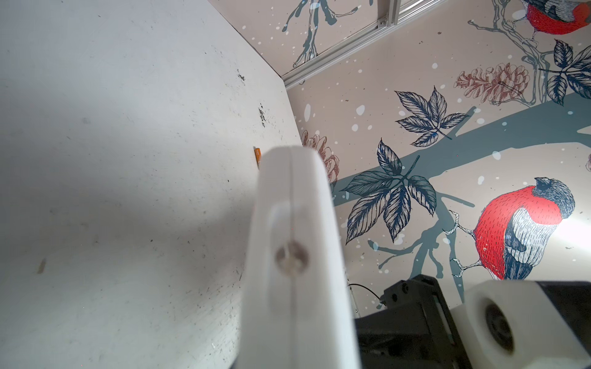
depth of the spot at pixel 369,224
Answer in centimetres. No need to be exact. 75 cm.
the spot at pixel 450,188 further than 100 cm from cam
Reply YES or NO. NO.
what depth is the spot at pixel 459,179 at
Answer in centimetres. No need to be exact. 64 cm.
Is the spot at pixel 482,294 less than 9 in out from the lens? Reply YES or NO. YES.
